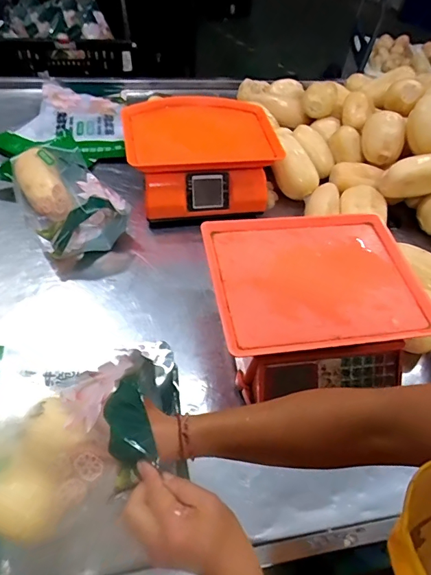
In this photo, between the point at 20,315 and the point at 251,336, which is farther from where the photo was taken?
the point at 20,315

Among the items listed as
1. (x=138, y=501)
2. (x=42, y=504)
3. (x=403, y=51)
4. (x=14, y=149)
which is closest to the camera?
(x=138, y=501)

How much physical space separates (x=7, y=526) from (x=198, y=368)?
0.302 metres

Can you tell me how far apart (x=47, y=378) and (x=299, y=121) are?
2.457 ft

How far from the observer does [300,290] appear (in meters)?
0.591

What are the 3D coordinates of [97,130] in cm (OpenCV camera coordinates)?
(-25.9, -34.5, 92.1)

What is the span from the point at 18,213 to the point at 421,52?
1.909 m

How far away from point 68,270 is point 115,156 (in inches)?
11.62

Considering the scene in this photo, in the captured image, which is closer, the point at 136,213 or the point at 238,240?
the point at 238,240

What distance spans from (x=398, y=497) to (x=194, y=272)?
0.442 metres

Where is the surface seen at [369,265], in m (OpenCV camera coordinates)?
(0.236, -0.033, 0.643)

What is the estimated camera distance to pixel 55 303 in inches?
26.65

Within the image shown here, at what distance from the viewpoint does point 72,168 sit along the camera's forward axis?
729mm

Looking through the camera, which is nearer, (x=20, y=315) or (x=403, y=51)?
(x=20, y=315)

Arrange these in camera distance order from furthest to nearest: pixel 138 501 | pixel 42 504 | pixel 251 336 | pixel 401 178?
pixel 401 178 → pixel 251 336 → pixel 42 504 → pixel 138 501

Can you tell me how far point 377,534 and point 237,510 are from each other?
16.0 cm

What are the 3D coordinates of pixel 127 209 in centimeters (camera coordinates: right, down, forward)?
(-15.0, -13.2, 71.5)

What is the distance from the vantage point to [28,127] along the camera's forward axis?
0.898m

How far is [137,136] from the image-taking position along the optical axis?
29.67 inches

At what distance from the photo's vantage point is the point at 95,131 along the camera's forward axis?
3.014ft

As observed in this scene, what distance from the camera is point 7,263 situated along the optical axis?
70.2 centimetres

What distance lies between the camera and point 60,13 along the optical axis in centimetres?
115.5

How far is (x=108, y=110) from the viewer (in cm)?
97.1
